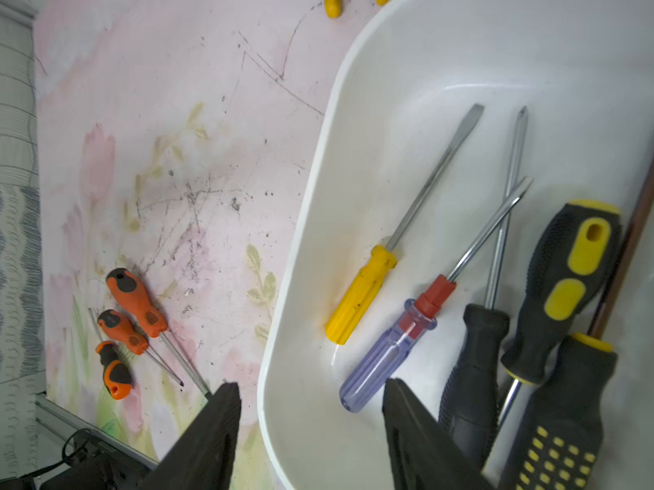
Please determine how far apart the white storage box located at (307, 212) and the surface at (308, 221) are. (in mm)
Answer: Around 5 mm.
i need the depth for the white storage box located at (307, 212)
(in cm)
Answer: It's 14.3 cm away.
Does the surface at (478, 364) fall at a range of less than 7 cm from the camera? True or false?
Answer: False.
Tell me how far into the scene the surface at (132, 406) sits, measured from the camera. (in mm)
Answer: It's 349 mm away.
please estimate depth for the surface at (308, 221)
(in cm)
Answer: About 14.6 cm from the camera.
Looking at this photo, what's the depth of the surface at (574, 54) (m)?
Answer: It's about 0.137 m away.
